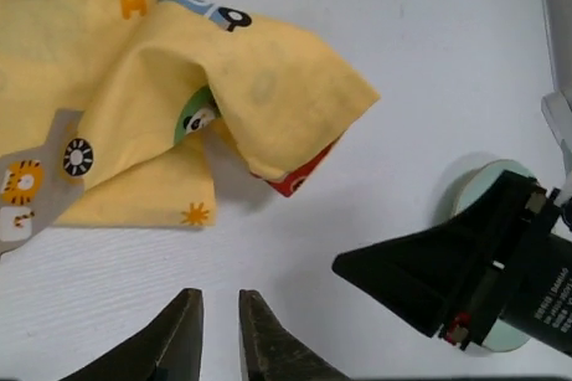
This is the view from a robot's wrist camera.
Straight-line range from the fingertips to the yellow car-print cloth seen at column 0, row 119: 19.8 centimeters.
